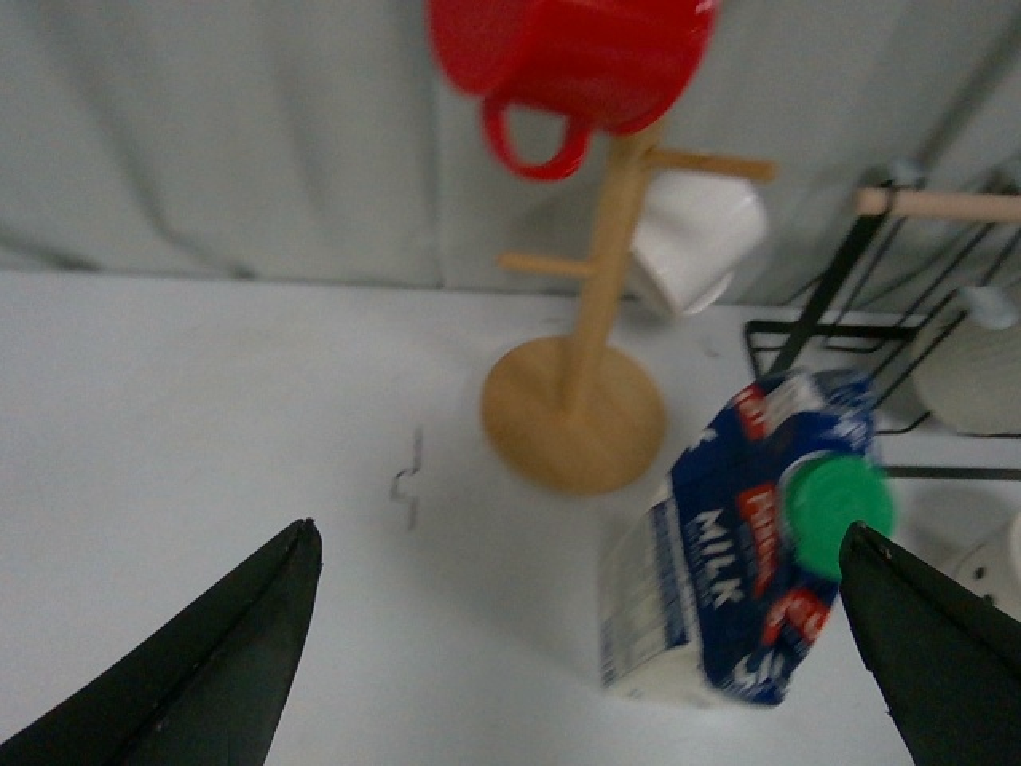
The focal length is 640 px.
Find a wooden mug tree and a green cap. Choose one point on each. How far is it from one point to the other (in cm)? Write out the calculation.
Wooden mug tree: at (571, 414), depth ≈ 41.6 cm
Green cap: at (835, 493), depth ≈ 18.3 cm
Offset across the image ≈ 5.6 cm
Depth offset = 41.6 − 18.3 = 23.3 cm
Total distance = √(offset across the image² + depth offset²) = √(5.6² + 23.3²) = 24.0 cm
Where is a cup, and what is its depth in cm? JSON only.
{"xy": [608, 64], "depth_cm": 19.7}
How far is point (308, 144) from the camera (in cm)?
36.8
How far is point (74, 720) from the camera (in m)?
0.061
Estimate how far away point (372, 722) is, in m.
0.323
